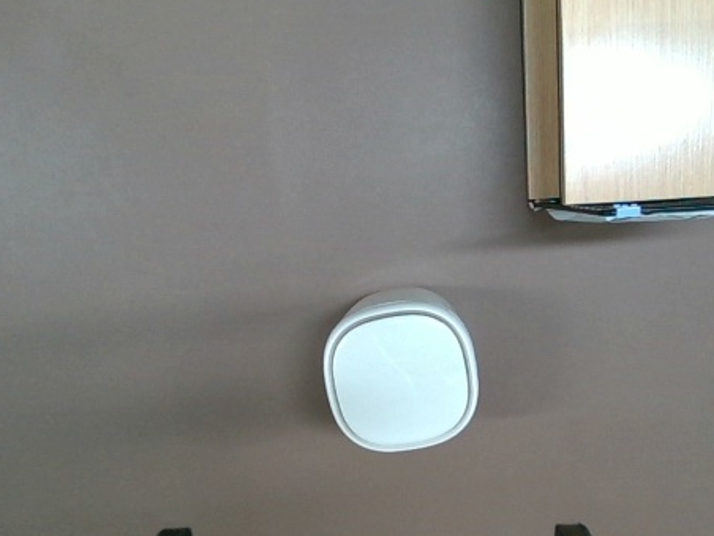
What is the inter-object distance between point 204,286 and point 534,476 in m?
0.425

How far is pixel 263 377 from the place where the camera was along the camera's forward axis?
26.80 inches

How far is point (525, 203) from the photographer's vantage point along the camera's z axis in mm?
632

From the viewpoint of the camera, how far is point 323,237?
0.657 m

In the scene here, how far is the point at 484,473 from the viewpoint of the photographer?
2.198 feet

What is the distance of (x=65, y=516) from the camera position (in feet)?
2.371

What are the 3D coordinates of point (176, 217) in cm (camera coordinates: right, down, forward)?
(-18.9, -5.2, 67.0)

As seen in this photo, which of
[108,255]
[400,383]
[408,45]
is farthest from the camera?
[108,255]

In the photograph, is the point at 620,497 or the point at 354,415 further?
the point at 620,497

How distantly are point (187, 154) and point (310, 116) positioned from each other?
13.4 centimetres

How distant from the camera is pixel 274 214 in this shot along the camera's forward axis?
0.659m

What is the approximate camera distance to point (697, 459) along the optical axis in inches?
25.36

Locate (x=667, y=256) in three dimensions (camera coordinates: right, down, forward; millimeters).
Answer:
(332, -13, 623)

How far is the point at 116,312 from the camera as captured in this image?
688mm

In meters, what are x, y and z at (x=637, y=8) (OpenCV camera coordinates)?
(0.212, -0.197, 0.454)

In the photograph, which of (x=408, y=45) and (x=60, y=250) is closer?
(x=408, y=45)

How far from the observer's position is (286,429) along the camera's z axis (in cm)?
68.6

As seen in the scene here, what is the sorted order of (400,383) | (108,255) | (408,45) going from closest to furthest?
1. (400,383)
2. (408,45)
3. (108,255)

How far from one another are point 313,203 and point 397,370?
0.217 m

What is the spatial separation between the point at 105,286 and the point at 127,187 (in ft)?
0.363

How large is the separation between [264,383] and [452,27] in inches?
16.67

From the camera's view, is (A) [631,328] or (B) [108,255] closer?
(A) [631,328]

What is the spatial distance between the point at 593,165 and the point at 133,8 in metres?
0.478
